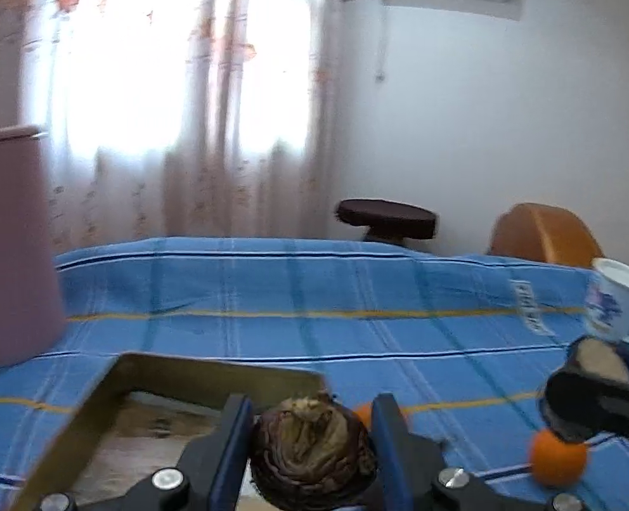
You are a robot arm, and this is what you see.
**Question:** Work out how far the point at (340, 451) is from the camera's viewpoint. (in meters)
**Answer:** roughly 0.10 m

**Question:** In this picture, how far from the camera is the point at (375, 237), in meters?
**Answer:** roughly 2.21 m

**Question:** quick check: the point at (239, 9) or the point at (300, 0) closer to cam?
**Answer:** the point at (239, 9)

